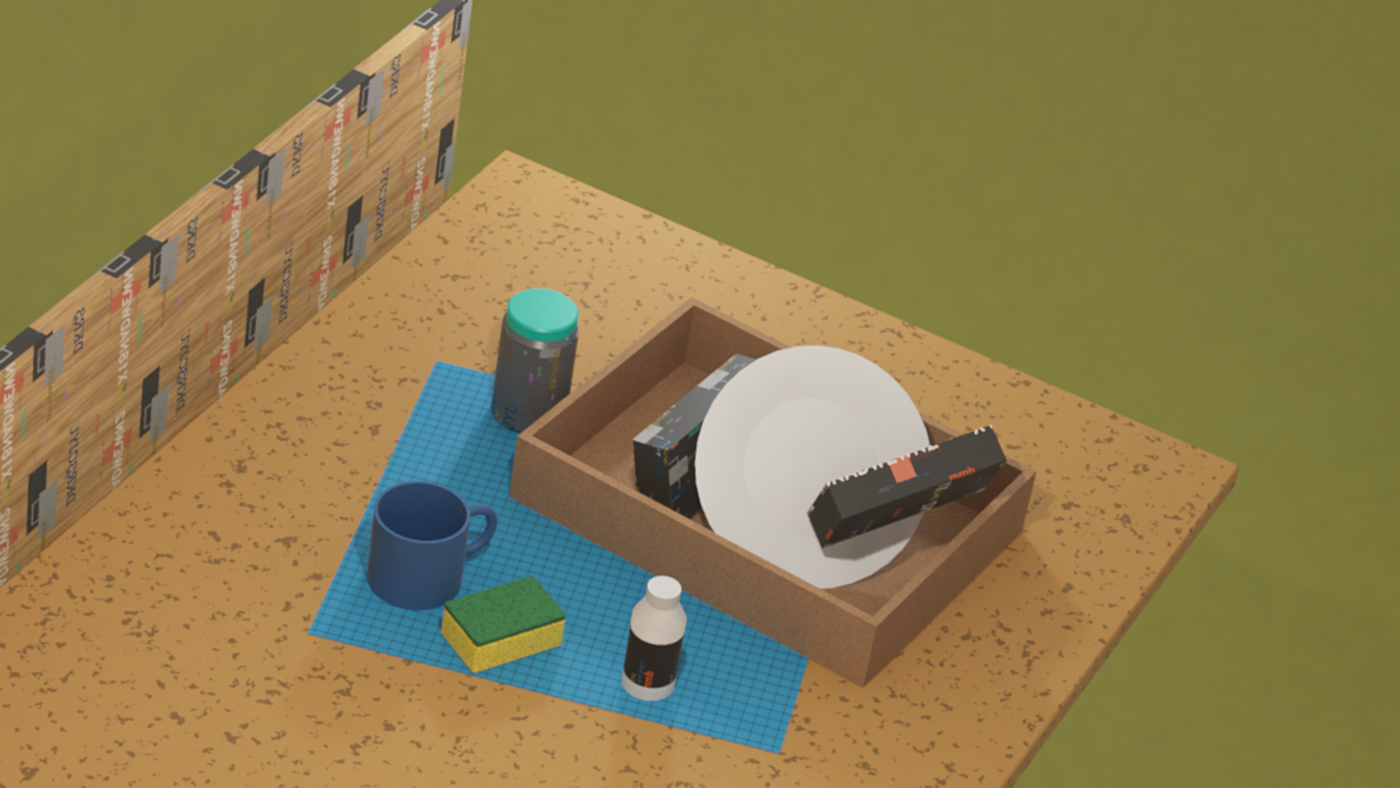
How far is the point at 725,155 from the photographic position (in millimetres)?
5820

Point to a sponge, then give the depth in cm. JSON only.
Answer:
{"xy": [503, 623], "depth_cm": 351.2}

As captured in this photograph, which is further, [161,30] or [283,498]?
[161,30]

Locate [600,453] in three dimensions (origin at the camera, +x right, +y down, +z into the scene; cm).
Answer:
(-9.6, 5.8, 377.9)

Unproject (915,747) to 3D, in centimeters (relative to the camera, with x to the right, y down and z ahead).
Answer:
(19.4, 31.9, 351.5)

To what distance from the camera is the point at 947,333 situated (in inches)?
218.20

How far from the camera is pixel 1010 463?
3.74 meters

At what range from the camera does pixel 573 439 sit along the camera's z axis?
12.334 feet

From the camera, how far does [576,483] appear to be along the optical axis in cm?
365.3

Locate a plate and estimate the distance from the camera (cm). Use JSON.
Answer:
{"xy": [800, 449], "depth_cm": 368.2}

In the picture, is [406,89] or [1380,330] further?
[1380,330]

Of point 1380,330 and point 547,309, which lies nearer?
point 547,309

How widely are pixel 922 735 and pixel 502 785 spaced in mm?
396

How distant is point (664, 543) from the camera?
11.891 feet

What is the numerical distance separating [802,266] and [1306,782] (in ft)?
3.82

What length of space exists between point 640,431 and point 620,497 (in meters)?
0.20

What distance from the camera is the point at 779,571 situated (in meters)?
3.56

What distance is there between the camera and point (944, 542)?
147.39 inches

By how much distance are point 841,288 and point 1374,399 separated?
776mm
